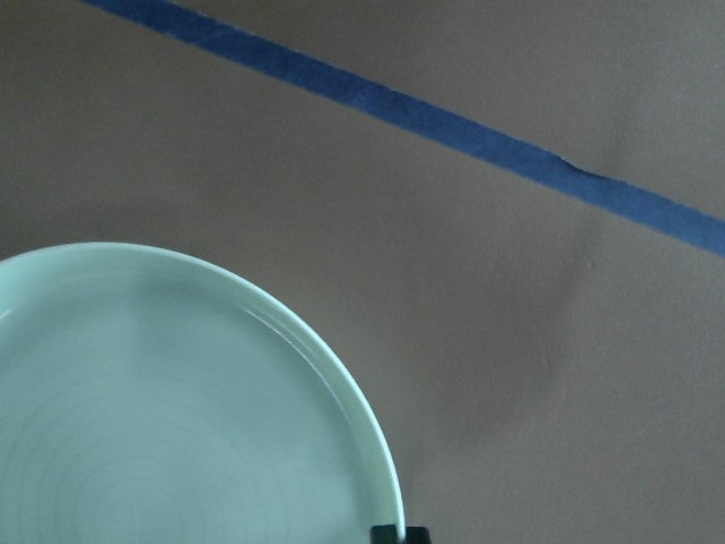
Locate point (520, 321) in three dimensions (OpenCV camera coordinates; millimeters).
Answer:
(52, 16, 174)

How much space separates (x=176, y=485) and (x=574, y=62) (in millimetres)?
193

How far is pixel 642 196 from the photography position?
0.171 metres

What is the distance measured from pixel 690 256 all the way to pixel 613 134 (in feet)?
0.154

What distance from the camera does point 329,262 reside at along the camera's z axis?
17.9 cm

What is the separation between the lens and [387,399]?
17.8 centimetres

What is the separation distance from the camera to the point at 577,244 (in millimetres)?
172

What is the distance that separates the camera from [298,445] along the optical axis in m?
0.174

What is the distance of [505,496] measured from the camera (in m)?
0.175

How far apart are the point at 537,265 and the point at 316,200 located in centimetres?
7.7

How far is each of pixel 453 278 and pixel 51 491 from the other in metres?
0.155

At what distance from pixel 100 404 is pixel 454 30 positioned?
173 millimetres

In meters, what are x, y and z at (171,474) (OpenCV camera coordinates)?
(-0.064, 0.067, 0.177)

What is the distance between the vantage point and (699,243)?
170mm

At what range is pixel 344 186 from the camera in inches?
6.97

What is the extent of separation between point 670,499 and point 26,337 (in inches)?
8.70

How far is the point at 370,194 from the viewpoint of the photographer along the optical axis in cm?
17.6

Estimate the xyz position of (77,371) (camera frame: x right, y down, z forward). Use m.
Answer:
(-0.096, 0.033, 0.178)
